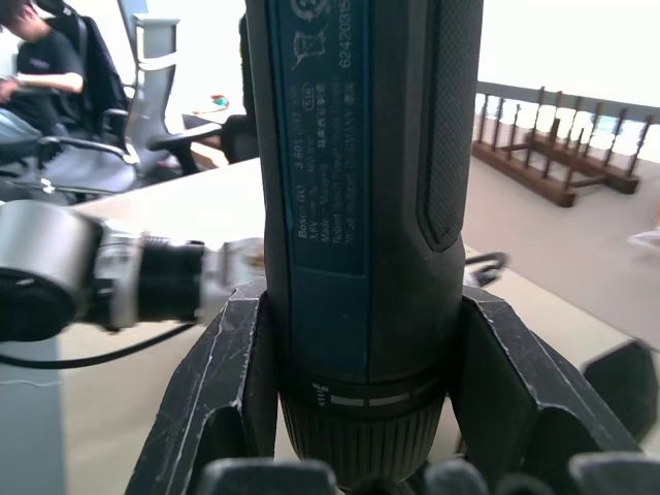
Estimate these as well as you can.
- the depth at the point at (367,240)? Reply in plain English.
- It's roughly 62 mm from the lens.
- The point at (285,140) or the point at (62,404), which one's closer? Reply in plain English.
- The point at (285,140), it seems.
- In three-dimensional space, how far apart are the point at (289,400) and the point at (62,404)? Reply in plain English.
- It's about 292 mm.
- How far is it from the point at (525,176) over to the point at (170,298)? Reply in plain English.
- About 506 mm.
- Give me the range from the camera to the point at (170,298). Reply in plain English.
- I'd estimate 266 mm.
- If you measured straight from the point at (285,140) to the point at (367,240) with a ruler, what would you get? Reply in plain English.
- roughly 20 mm
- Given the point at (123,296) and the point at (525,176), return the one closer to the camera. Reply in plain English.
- The nearer one is the point at (123,296).
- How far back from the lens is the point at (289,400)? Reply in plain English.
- Roughly 85 mm from the viewpoint.
